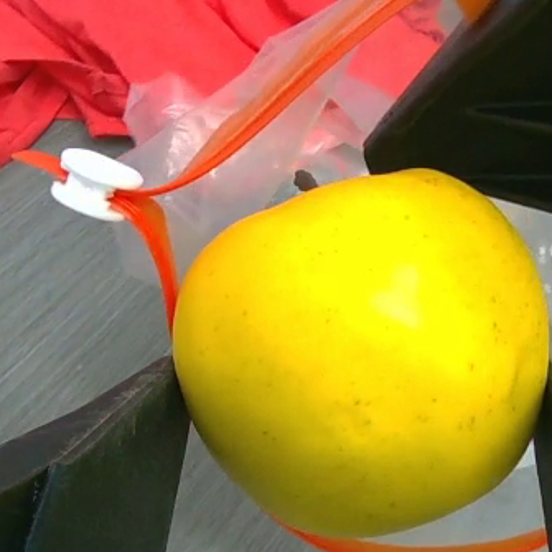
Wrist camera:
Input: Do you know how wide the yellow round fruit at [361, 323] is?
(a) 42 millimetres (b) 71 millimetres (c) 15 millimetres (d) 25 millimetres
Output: (b)
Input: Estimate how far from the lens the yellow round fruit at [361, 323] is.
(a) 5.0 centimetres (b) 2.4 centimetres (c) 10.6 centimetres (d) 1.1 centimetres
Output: (c)
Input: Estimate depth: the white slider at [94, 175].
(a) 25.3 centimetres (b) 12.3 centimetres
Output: (b)
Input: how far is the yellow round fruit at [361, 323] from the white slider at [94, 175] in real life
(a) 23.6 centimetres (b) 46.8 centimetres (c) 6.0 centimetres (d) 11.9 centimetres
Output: (c)
